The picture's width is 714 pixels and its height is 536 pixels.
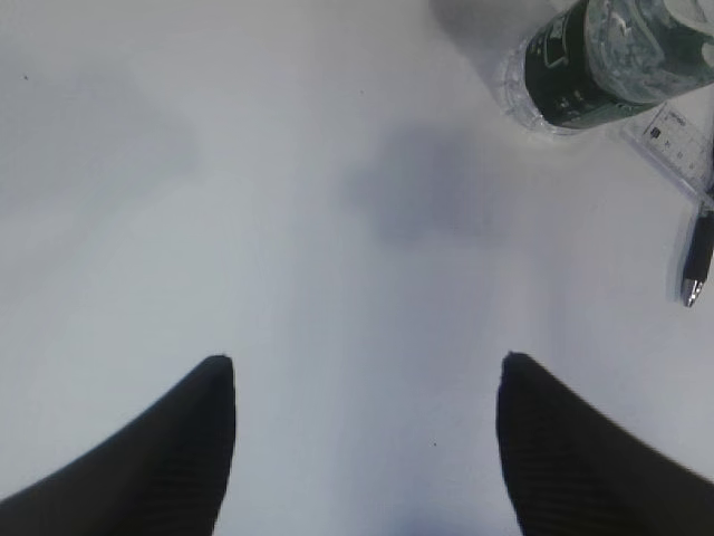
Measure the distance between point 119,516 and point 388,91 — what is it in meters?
0.265

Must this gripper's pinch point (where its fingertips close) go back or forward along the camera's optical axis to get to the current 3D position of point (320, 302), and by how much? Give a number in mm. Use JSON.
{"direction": "forward", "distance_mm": 172}

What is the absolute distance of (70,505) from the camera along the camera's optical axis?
0.067 m

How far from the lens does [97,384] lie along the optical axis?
27.4 cm

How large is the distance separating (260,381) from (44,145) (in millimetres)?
157

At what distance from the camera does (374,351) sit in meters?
0.298

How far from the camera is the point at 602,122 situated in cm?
27.2

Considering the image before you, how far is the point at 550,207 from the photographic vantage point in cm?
31.5

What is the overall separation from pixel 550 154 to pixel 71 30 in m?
0.259

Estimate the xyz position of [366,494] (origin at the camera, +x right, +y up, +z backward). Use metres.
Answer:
(0.005, -0.131, -0.298)

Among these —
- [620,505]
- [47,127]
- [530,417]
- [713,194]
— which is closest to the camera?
[620,505]

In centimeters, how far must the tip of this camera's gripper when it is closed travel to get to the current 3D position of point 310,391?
17.9

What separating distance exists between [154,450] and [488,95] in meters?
0.275

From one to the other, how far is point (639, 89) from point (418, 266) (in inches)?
5.27

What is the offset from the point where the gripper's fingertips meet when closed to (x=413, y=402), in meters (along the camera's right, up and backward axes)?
(0.029, -0.052, -0.181)

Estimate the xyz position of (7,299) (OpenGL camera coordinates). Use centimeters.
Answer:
(-16.8, -2.4, -26.6)

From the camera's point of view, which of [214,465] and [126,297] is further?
[126,297]

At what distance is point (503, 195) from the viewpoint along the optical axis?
0.310 metres

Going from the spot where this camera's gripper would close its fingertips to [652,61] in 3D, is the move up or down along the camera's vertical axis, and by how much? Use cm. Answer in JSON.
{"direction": "up", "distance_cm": 10.3}

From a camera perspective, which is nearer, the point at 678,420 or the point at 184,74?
the point at 184,74

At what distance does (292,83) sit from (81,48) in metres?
0.103

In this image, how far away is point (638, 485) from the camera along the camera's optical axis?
0.237ft

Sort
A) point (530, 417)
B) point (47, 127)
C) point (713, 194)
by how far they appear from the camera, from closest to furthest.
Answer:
point (530, 417) → point (47, 127) → point (713, 194)

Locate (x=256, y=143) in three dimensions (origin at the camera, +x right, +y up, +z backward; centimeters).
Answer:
(-5.3, 5.6, -28.6)

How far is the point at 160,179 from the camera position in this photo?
27.8 centimetres

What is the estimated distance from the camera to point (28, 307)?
268 mm

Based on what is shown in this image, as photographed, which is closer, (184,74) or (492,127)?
(184,74)
